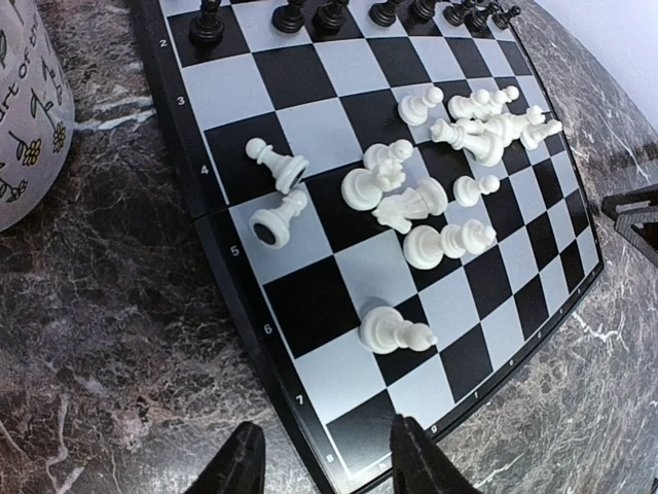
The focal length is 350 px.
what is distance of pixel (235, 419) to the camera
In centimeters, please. Around 13.6 cm
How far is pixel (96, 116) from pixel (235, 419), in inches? Around 5.7 in
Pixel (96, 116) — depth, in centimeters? Around 12.7 cm
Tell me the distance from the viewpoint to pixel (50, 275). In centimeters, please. Around 11.5 cm
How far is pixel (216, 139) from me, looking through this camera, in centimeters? Around 13.0 cm
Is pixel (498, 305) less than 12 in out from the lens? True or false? True
